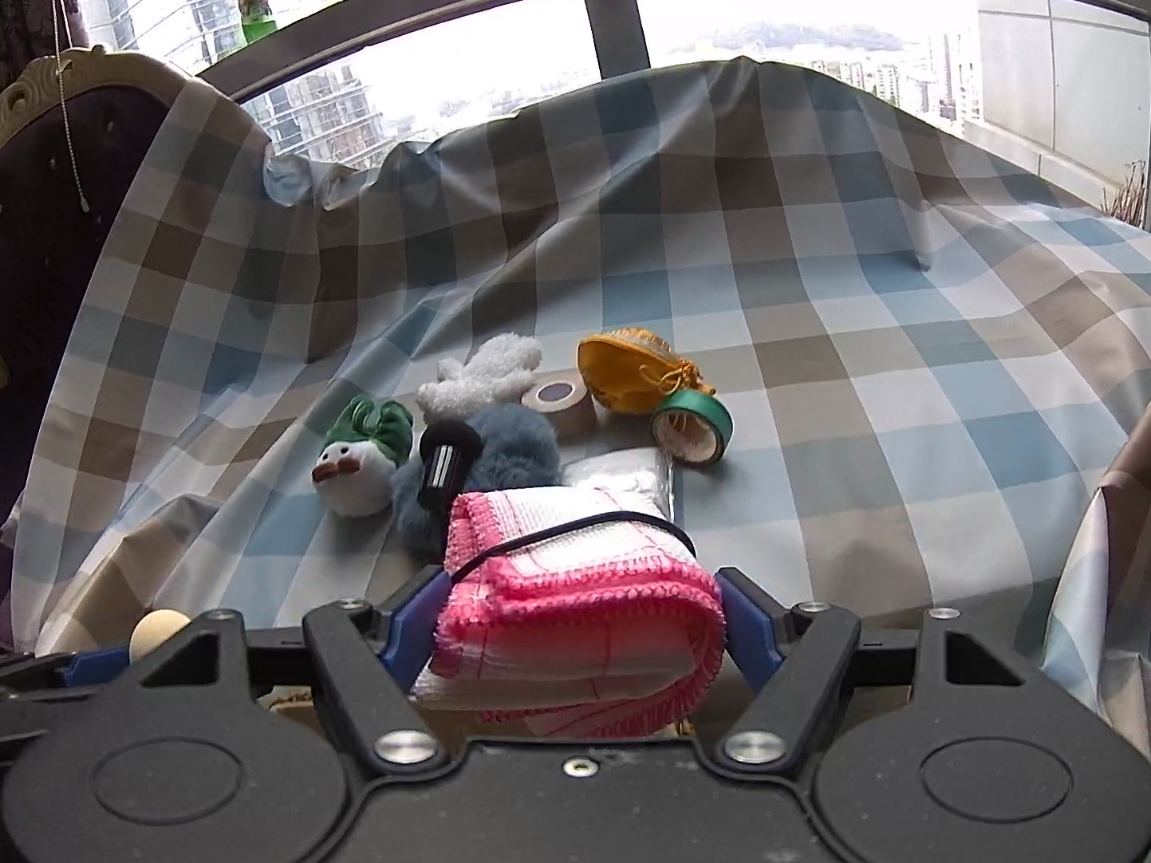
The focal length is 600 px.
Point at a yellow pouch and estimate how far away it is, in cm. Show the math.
Pixel: (628, 368)
Edge pixels: (629, 328), (655, 409)
Size in pixels = √((655 - 629)² + (409 - 328)²) = 85 px
Physical size ≈ 5.2 cm
Depth = focal length × physical size / size in pixels = 600 × 5.2 / 85 = 36.7 cm
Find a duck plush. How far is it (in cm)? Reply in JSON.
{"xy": [371, 440], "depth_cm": 37.0}
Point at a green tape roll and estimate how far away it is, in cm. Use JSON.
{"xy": [677, 433], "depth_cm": 36.4}
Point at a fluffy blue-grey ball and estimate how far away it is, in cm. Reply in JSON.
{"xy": [522, 458], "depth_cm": 32.8}
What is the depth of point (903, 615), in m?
0.25
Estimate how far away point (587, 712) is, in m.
0.13
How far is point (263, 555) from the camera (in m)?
0.37
